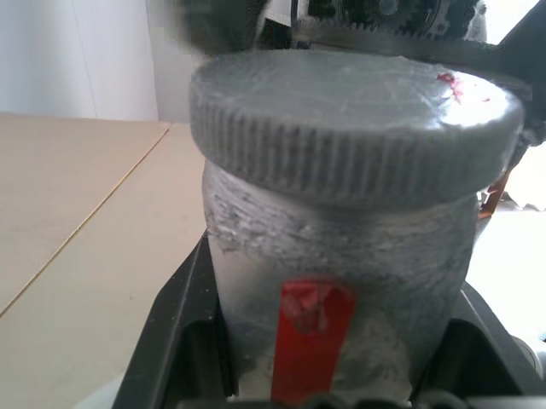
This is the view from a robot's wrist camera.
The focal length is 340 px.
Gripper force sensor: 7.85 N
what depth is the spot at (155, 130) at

The spot at (155, 130) sits 66 cm from the camera.

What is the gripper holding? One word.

Jar

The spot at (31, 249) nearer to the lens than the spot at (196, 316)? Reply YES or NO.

NO

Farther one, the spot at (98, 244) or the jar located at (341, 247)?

Of the spot at (98, 244) and the jar located at (341, 247), the one farther from the camera is the spot at (98, 244).

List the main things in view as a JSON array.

["jar with grey lid", "red mark", "black gripper fingers", "beige surface", "white wall"]

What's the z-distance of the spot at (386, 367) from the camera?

The distance from the camera to the spot at (386, 367) comes out to 6 cm.

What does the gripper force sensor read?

7.85 N

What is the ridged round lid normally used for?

Closing a container

